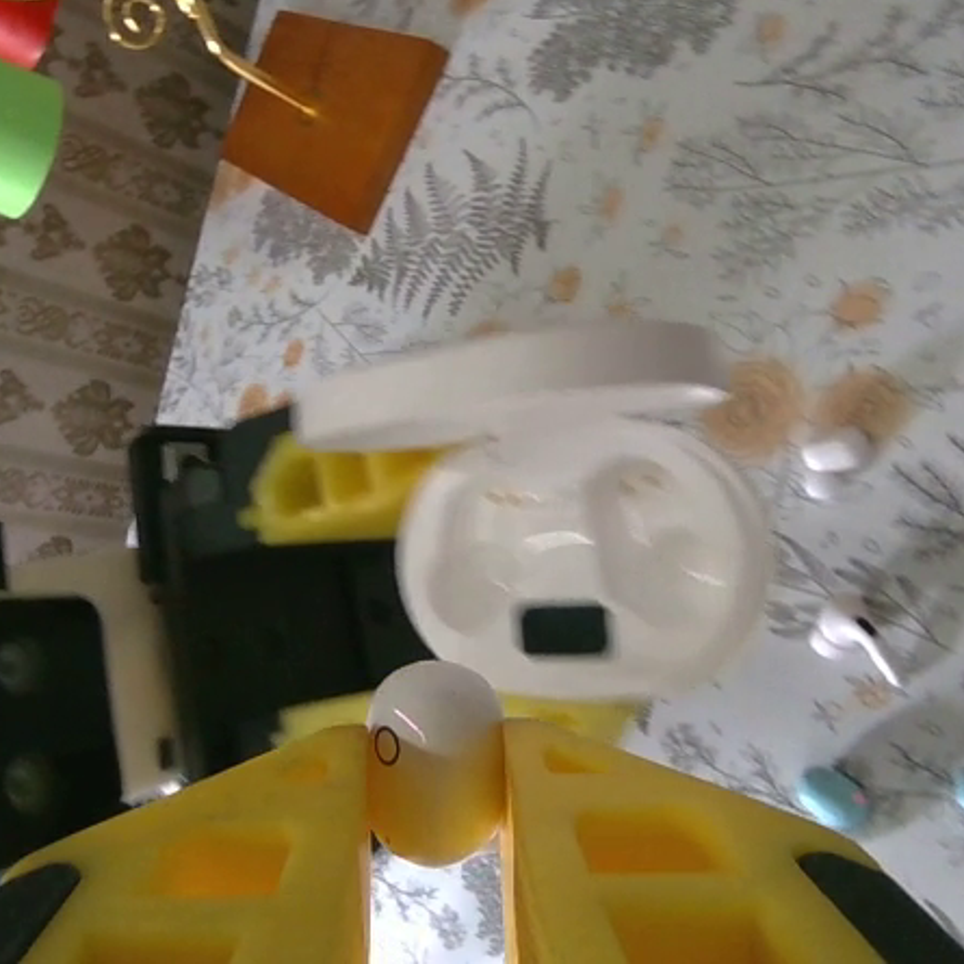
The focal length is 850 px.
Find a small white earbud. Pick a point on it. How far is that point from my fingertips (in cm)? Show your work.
Where the fingertips would meet: pixel (435, 765), depth ~ 9.3 cm
Small white earbud: pixel (434, 759), depth ~ 8.7 cm
Forward = object depth - fingertip depth = 8.7 - 9.3 = -0.6 cm
Right of the fingertips ~ 0.0 cm
Down from the fingertips ~ -0.3 cm
Distance = sqrt(forward**2 + right**2 + down**2) = sqrt((-0.6)**2 + 0.0**2 + (-0.3)**2) = 0.7 cm
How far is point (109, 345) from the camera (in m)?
0.75
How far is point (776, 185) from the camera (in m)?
0.34
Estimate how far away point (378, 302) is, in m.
0.51
